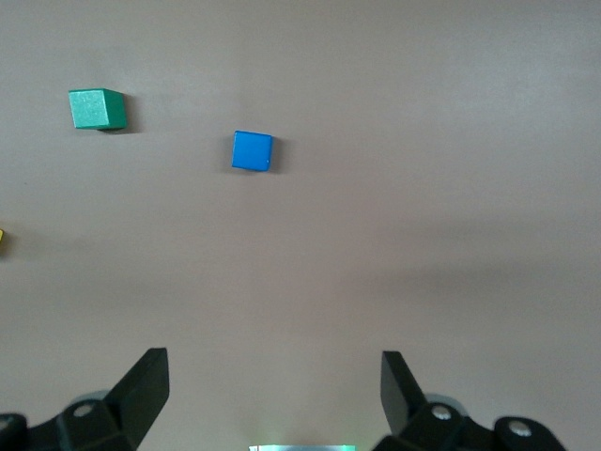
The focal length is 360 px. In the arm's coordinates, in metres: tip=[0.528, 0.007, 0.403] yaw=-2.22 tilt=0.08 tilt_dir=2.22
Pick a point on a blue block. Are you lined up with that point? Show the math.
Blue block: pixel (251, 154)
Going straight down, the gripper lands at: (299, 215)
Gap right in the picture ≈ -0.064 m
Gap up in the picture ≈ 0.091 m
Picture right, in the arm's axes = (cos(yaw), sin(yaw)) = (cos(-2.22), sin(-2.22)) = (-0.605, -0.797)
Picture up, in the arm's axes = (-sin(yaw), cos(yaw)) = (0.797, -0.605)
Move = gap right × picture right + gap up × picture up = -0.064 × (-0.605, -0.797) + 0.091 × (0.797, -0.605) = (0.111, -0.004) m
New position = tip + move = (0.528, 0.007) + (0.111, -0.004) = (0.639, 0.003) m
Distance to move = √(0.111² + (-0.004)²) = 0.111 m
Lined up (within 0.02 m)? 0.111 ≥ 0.02, so no
